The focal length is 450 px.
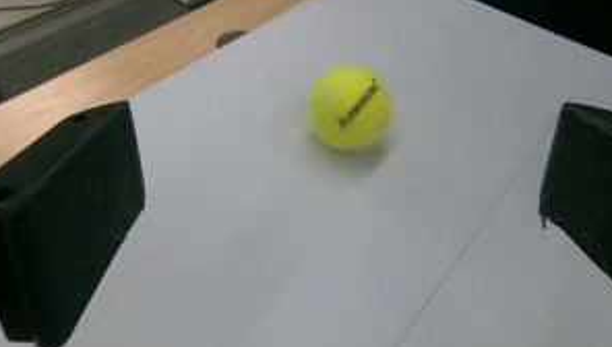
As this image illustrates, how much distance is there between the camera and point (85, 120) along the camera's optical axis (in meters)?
0.084

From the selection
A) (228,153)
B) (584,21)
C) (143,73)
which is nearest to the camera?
(228,153)

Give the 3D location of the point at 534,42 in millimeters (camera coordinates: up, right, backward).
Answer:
(148, 258, -495)

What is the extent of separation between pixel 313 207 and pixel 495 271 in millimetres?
134

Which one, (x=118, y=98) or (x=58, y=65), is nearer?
(x=118, y=98)

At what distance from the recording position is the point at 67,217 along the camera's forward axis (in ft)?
0.232

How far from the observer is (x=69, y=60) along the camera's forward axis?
146.8 centimetres

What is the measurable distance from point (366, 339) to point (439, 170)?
0.157 meters

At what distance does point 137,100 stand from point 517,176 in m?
0.332

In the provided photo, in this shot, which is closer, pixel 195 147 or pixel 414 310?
pixel 414 310

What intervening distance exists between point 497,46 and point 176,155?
36.3 centimetres

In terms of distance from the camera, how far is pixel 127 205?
8.9 centimetres

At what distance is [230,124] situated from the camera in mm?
382

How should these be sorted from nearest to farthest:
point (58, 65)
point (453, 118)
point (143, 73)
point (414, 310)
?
point (414, 310) < point (453, 118) < point (143, 73) < point (58, 65)

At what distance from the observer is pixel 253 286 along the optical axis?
0.287m

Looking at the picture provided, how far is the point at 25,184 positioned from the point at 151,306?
0.754 ft

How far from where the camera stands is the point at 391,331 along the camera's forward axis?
0.274m

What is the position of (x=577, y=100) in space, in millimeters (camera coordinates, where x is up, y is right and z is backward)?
(73, 269, -434)

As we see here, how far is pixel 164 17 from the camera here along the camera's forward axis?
1.667 m

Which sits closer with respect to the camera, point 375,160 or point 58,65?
point 375,160

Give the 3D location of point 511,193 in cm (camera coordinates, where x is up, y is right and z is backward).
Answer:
(-1.6, 16.4, -35.3)

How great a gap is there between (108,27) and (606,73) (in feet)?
5.241

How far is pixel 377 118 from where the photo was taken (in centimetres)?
33.2
